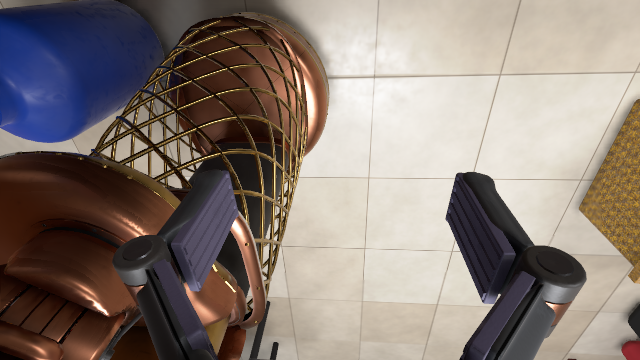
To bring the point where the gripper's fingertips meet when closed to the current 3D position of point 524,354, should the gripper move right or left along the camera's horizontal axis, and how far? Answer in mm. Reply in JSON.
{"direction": "right", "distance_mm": 40}

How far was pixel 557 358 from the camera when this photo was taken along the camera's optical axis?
2087mm

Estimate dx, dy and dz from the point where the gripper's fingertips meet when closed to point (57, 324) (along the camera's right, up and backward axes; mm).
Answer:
(-290, -149, -200)

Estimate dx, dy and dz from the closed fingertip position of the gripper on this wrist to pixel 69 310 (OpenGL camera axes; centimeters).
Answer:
(-28.9, -14.0, -21.4)

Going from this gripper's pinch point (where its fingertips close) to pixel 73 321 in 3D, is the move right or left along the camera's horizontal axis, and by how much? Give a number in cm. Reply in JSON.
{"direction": "left", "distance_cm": 28.1}

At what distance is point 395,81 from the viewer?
46.16 inches

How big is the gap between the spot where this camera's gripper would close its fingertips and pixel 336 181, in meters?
1.308

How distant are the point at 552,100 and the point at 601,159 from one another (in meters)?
0.374

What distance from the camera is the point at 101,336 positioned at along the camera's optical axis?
35.2cm

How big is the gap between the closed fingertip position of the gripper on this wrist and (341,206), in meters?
1.394

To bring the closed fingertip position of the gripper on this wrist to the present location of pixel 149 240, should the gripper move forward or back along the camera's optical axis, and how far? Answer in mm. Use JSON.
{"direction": "back", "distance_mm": 38}

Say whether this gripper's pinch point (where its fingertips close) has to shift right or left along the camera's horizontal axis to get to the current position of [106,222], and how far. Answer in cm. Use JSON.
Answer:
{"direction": "left", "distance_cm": 27.2}

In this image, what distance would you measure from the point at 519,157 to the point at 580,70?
365 millimetres

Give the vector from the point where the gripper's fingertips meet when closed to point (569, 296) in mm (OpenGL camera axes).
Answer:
(56, -24, 55)

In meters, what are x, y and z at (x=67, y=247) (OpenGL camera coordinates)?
(-0.296, -0.079, -0.367)

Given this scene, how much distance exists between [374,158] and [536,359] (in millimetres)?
1943

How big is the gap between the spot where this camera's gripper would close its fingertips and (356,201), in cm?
137.4

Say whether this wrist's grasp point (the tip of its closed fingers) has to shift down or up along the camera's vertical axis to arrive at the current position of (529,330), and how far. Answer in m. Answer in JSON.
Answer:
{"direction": "down", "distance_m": 0.030}

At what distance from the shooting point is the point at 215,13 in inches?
43.02

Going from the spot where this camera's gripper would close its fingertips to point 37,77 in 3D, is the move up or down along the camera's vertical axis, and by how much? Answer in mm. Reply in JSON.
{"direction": "up", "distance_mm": 252}
